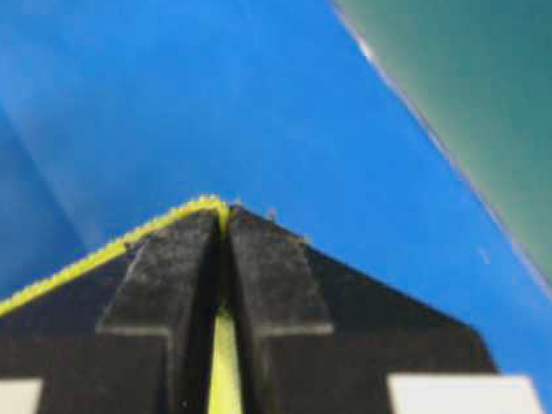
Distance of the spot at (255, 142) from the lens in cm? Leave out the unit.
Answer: 38.2
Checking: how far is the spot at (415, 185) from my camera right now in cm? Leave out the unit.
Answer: 38.5
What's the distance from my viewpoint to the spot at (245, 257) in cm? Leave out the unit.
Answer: 11.7
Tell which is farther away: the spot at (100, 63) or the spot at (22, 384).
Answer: spot at (100, 63)
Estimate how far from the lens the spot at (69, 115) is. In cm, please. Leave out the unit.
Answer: 37.4
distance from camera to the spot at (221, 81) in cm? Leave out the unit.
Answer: 39.2
